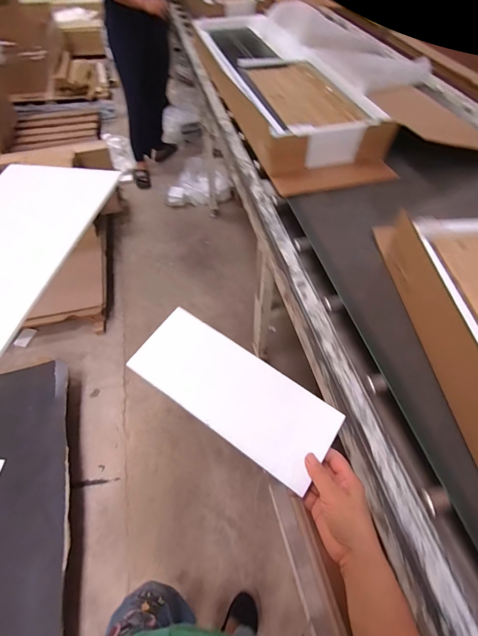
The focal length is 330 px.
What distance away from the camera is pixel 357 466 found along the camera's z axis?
1.906 feet

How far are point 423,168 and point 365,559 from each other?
1.019 metres

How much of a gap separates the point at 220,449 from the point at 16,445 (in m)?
0.738

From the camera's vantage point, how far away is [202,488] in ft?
4.004

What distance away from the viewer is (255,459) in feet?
1.405

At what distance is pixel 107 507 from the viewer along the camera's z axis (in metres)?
1.191

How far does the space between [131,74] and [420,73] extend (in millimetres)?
1488

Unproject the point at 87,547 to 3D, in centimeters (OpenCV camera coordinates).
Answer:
(-50.9, 77.3, 111.8)

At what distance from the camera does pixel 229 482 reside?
122.3cm

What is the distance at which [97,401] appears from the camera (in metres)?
1.414

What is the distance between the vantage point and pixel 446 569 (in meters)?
0.453

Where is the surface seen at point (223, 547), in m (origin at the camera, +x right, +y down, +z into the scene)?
(-0.051, 0.765, 1.111)

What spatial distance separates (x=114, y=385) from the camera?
4.798ft

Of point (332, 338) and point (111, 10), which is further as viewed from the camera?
point (111, 10)

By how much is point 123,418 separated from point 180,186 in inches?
57.05

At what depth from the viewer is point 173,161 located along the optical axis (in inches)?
95.60

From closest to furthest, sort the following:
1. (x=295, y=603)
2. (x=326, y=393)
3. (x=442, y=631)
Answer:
(x=442, y=631), (x=326, y=393), (x=295, y=603)

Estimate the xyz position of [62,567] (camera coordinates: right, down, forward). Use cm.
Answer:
(-53.2, 75.5, 100.4)

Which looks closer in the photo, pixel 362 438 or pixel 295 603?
pixel 362 438

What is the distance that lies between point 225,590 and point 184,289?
1236 millimetres

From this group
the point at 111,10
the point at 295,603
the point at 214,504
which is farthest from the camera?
the point at 111,10

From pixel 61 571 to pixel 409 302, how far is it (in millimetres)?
1226

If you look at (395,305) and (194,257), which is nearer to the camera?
(395,305)
